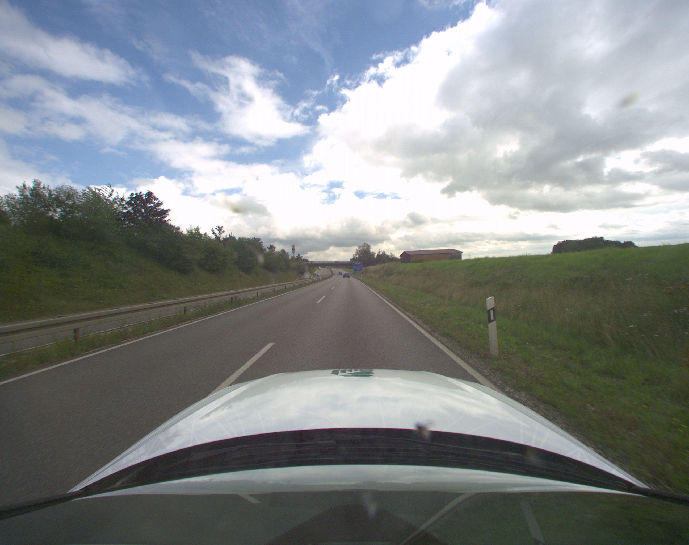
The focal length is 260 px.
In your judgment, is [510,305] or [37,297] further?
[37,297]

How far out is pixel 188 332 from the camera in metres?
7.06

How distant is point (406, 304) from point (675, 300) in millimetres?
8178

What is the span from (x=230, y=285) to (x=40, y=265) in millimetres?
23255

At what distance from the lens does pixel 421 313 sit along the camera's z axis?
29.8 feet

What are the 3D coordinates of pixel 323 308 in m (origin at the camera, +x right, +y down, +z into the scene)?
(-1.13, 1.61, 11.23)

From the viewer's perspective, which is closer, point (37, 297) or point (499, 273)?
point (499, 273)

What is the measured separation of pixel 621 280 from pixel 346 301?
1043cm

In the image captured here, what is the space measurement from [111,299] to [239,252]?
1484 inches

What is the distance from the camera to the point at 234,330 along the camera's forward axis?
727 centimetres

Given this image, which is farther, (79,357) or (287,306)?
(287,306)

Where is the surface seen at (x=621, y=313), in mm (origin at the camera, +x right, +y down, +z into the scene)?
(5999, 916, 5686)

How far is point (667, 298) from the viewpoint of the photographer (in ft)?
17.5

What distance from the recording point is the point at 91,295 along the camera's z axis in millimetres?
20117

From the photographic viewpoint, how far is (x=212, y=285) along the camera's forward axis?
3813 centimetres

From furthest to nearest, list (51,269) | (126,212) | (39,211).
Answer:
(126,212), (39,211), (51,269)

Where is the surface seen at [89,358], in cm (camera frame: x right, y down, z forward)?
(-508, 168, 505)

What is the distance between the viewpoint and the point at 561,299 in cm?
816

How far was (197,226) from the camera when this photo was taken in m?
47.5

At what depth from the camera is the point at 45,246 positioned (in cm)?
2070

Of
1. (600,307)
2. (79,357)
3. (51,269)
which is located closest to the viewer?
(79,357)

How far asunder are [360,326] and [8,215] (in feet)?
126

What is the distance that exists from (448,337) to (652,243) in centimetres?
833
